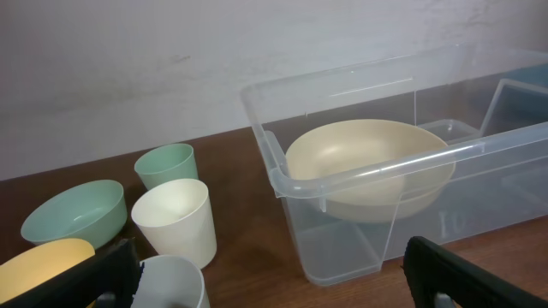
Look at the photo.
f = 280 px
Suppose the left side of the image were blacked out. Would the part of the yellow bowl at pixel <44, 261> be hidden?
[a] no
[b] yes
[b] yes
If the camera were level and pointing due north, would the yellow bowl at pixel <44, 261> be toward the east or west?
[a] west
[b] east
[a] west
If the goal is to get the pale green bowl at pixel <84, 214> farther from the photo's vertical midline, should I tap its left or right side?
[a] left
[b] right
[b] right
